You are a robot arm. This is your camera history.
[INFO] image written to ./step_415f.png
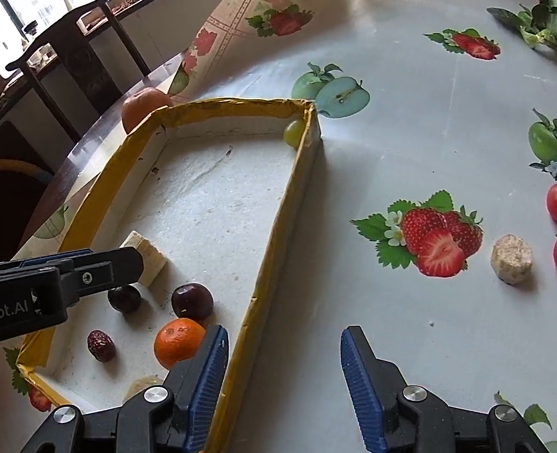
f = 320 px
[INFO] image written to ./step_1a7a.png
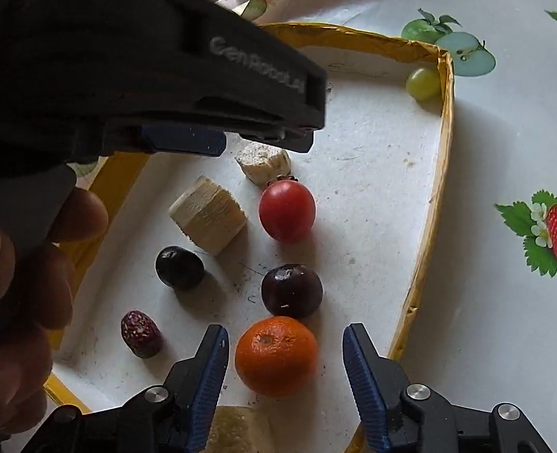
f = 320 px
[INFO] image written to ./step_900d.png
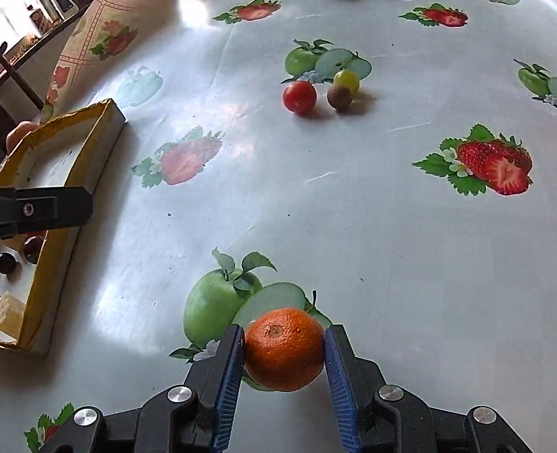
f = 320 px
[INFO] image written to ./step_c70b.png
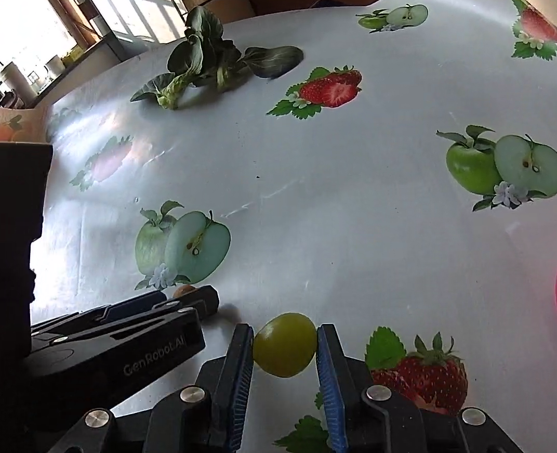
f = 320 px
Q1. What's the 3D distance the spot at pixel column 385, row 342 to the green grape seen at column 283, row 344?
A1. approx 68 millimeters

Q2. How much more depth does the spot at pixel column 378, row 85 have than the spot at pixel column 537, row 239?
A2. The spot at pixel column 378, row 85 sits 119 millimeters further back.

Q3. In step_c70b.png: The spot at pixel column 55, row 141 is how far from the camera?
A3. About 407 millimeters from the camera.

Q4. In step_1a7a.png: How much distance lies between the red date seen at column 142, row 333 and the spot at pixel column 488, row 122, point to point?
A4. roughly 257 millimeters

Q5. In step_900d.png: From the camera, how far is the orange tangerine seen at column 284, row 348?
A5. Estimated at 108 millimeters.

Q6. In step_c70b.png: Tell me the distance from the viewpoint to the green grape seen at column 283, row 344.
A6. Its depth is about 107 millimeters.

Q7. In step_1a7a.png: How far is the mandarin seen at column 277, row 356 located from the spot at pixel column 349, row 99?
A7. Around 185 millimeters.

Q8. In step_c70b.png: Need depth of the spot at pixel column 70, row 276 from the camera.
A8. About 275 millimeters from the camera.

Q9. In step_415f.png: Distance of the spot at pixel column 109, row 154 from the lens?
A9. It's about 468 millimeters away.

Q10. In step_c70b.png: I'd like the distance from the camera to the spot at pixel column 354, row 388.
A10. The depth is 75 millimeters.

